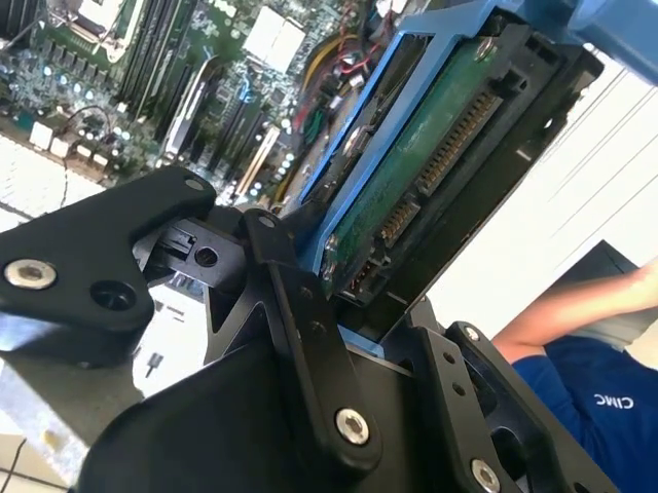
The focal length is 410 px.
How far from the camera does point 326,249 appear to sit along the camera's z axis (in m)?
0.132

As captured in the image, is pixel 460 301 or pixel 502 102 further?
pixel 460 301

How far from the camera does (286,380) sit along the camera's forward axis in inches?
2.88

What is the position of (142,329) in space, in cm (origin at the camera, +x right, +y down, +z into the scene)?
(-3.1, 1.4, 6.8)

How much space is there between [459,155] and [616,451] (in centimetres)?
78.6

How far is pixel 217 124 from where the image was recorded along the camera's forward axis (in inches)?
17.20

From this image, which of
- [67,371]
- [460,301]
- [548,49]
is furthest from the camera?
[460,301]

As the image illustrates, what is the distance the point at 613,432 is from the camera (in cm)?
66.7

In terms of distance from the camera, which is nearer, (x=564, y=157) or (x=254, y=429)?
(x=254, y=429)

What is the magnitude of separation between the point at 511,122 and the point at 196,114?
0.400 metres

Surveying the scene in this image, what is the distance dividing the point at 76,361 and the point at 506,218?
1.722 ft

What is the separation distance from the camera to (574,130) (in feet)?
1.495

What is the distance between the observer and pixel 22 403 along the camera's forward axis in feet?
0.199

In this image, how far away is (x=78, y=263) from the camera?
2.75 inches

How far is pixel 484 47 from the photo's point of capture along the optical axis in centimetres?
9.7

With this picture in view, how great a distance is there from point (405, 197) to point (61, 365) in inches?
3.20

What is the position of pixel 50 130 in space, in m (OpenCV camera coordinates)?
(-0.286, -0.118, 0.417)

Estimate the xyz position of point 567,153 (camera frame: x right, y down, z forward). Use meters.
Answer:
(0.279, -0.106, 0.469)

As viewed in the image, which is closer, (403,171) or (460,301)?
(403,171)

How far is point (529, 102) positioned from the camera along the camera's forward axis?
9.1 centimetres

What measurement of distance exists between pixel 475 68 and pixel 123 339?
0.313 feet

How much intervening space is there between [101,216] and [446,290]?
1.766 ft

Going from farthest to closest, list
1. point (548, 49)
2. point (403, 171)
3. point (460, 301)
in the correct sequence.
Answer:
point (460, 301) → point (403, 171) → point (548, 49)
